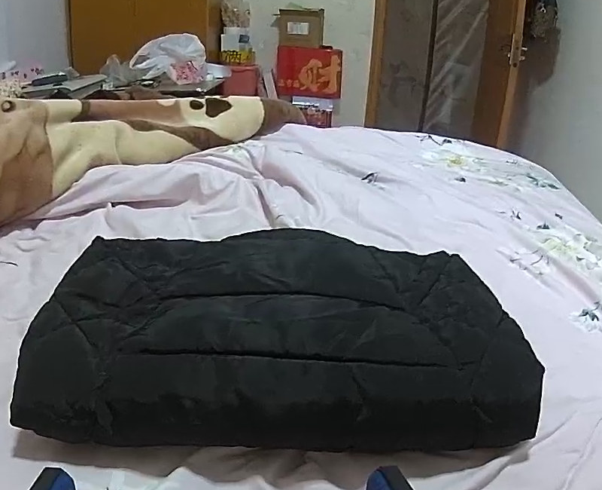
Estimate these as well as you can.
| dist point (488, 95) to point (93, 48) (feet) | 7.8 |
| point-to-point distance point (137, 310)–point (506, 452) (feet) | 1.3 |
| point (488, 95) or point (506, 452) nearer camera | point (506, 452) |
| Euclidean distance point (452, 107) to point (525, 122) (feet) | 2.2 |
